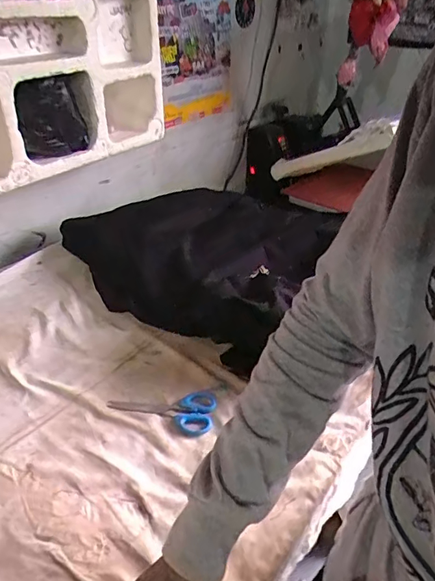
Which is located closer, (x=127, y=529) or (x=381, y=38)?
(x=127, y=529)

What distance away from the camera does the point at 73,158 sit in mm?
816

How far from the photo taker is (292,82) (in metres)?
1.456

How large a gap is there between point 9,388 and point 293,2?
1294mm

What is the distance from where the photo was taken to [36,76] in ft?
2.408

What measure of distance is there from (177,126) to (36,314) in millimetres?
671

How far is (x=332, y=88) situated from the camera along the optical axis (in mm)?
1599

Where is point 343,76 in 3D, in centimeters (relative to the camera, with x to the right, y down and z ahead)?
(35.9, -61.1, 126.4)

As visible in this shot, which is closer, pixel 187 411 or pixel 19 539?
pixel 19 539

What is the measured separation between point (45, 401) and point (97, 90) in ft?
1.753

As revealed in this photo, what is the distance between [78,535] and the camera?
508 mm

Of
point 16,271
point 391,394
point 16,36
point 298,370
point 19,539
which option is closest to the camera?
point 391,394

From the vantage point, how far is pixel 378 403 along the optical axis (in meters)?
0.348

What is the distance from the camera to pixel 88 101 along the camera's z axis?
0.826m

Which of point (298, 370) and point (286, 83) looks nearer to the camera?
point (298, 370)

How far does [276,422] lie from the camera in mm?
405

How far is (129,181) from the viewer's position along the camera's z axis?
1.187 m

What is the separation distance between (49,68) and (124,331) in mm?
452

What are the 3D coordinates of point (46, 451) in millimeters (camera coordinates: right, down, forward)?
(-217, 204, 589)

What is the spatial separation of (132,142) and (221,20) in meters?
0.548

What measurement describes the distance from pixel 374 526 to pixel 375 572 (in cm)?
3.9

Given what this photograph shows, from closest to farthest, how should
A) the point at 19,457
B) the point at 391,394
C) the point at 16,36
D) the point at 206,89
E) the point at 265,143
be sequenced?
the point at 391,394 → the point at 19,457 → the point at 16,36 → the point at 206,89 → the point at 265,143

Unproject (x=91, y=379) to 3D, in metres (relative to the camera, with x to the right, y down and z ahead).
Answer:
(-0.187, 0.132, 0.686)
